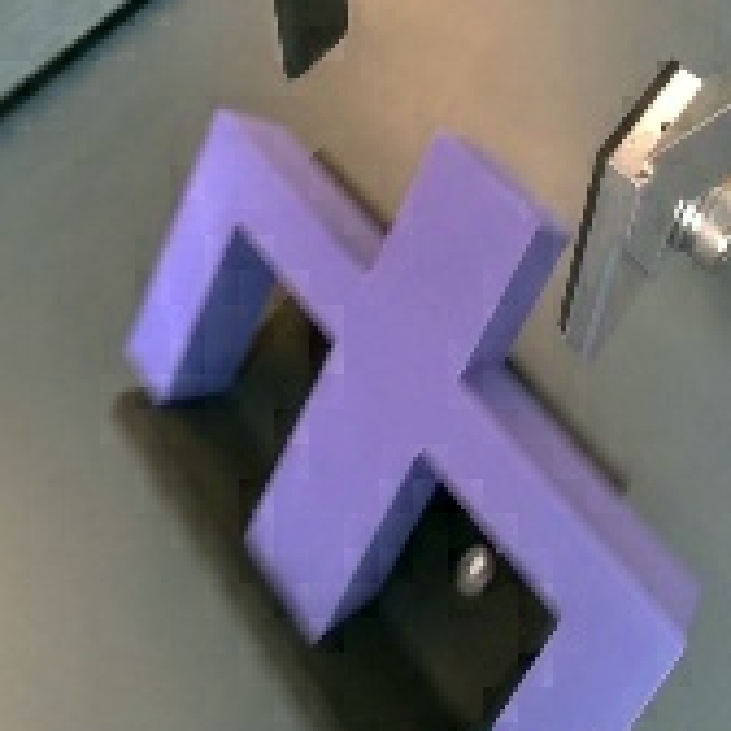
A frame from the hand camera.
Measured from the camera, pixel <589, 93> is 11 inches away.
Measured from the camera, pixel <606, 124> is 11 inches away.
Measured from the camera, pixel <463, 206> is 6 inches away.
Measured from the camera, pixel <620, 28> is 11 inches away.
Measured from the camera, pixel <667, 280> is 10 inches away.
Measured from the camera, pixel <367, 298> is 7 inches away.
